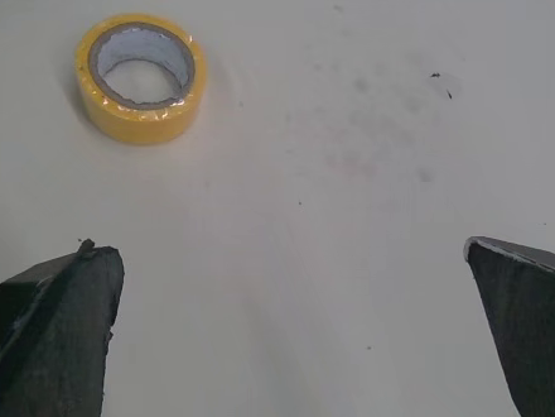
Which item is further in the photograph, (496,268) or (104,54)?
(104,54)

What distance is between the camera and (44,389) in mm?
63

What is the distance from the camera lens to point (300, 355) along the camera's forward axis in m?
0.168

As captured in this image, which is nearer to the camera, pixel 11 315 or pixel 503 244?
pixel 11 315

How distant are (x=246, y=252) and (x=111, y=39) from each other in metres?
0.092

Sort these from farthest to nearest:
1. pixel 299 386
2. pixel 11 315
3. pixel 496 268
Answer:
pixel 299 386 → pixel 496 268 → pixel 11 315

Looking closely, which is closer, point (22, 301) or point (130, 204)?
point (22, 301)

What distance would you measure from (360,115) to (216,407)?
0.131m

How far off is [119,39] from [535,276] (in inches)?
6.37

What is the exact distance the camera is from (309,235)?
7.41 inches

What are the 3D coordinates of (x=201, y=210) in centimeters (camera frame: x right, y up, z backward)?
(-2.8, -0.1, -17.9)

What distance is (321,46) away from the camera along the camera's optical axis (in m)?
0.223

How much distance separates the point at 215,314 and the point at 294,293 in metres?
0.029

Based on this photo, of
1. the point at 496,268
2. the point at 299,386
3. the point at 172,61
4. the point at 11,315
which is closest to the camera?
the point at 11,315

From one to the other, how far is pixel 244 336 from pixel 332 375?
0.032m

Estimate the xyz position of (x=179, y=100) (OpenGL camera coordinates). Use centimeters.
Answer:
(-3.6, 3.9, -17.9)

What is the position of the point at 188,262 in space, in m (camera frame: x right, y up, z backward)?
(-0.031, -0.018, -0.170)

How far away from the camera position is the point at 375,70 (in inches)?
8.96

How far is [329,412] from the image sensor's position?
162 millimetres

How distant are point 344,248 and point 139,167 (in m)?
0.081

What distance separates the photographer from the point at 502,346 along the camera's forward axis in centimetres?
8.8

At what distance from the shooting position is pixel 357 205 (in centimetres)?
20.0

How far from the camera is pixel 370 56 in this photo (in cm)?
22.9
